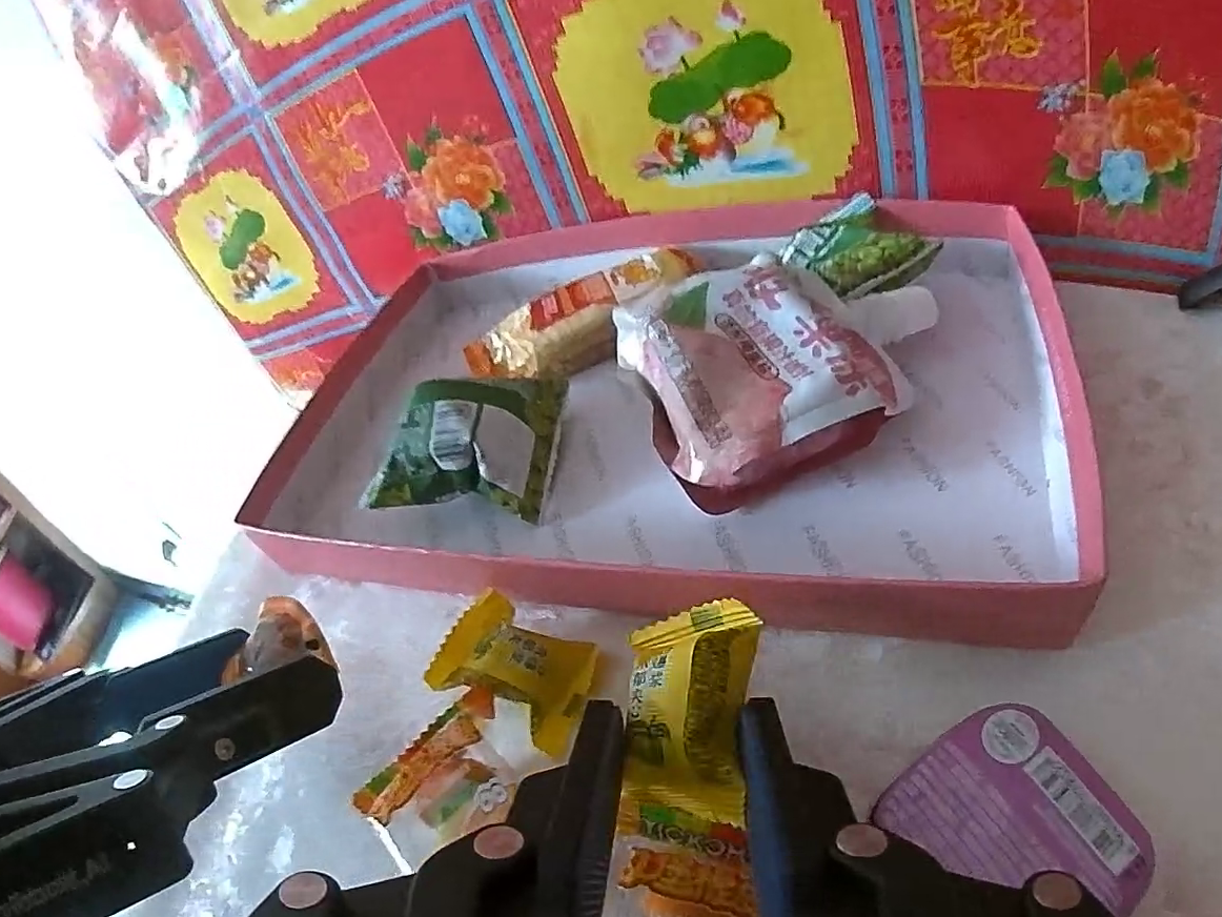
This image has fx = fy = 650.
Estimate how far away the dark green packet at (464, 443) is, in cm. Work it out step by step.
Real size ≈ 3.8 cm
Edge pixels: (460, 496), (471, 378)
Apparent size = √((471 − 460)² + (496 − 378)²) = 119 px
Depth = focal length × real size / apparent size = 650 × 3.8 / 119 = 20.8 cm
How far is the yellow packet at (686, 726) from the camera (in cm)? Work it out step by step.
Real size ≈ 4.0 cm
Edge pixels: (679, 808), (697, 607)
Apparent size = √((697 − 679)² + (808 − 607)²) = 202 px
Depth = focal length × real size / apparent size = 650 × 4.0 / 202 = 12.9 cm
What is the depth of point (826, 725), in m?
0.145
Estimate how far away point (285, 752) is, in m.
0.175
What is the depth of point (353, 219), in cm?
27.4
